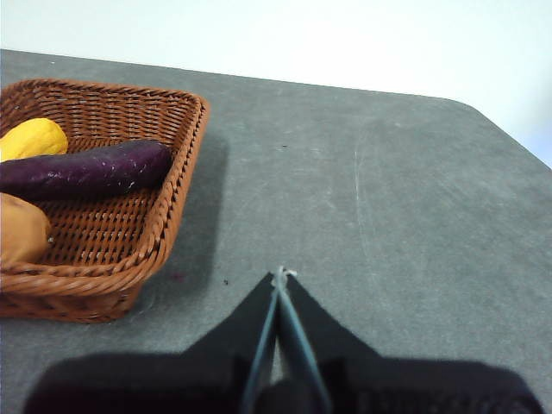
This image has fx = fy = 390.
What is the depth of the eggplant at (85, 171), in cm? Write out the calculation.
Actual span ~ 3.6 cm
Endpoints: (82, 151), (89, 197)
Span in the image = sqrt((89 - 82)**2 + (197 - 151)**2) = 47 px
Depth = focal length * actual span / span in the image = 390 * 3.6 / 47 = 29.9 cm
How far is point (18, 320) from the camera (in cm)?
24.1
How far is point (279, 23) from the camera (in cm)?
67.2
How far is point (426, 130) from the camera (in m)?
0.606
